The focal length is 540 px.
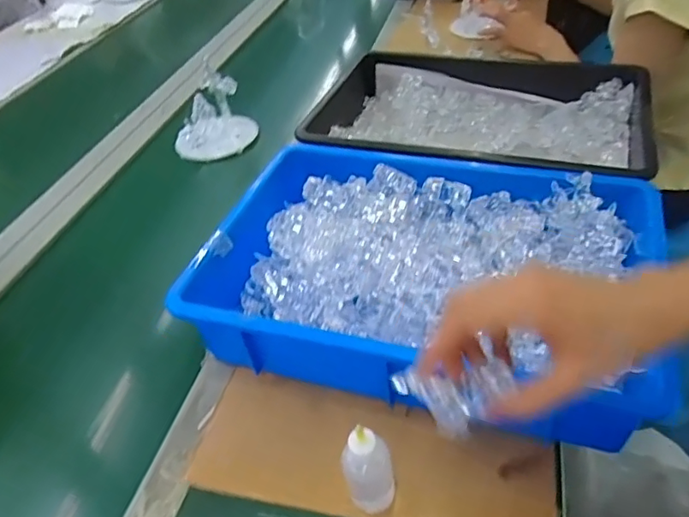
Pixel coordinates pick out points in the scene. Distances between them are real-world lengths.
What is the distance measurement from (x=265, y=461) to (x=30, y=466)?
0.575m

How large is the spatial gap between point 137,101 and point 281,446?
1590mm

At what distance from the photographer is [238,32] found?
5.310ft

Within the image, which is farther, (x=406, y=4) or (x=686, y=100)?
(x=406, y=4)

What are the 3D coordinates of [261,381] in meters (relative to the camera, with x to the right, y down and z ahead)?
(-0.076, 0.114, 0.503)

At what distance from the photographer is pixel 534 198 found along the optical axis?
0.553 m

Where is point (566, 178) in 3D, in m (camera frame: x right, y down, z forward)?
(0.229, -0.083, 0.541)

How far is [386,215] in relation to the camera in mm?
547

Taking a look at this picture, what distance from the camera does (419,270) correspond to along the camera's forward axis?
0.476 metres

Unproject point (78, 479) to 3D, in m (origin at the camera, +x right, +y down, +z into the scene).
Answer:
(-0.418, 0.349, 0.874)

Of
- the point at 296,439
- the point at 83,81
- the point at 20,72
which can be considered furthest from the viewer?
the point at 83,81

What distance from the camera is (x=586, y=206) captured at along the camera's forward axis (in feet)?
1.683

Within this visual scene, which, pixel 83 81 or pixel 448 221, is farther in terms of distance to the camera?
pixel 83 81

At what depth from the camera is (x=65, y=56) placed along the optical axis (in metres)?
1.286

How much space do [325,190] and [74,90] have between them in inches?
51.35

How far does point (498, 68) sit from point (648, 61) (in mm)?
212

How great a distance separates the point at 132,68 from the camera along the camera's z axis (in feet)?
5.601

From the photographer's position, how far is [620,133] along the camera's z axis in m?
0.695

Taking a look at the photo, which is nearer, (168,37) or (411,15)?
(411,15)

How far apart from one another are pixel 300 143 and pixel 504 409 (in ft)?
1.438

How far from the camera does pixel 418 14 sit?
4.003 feet

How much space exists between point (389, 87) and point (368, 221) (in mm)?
400

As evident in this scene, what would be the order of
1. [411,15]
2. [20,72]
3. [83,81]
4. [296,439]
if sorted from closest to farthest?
[296,439] → [411,15] → [20,72] → [83,81]
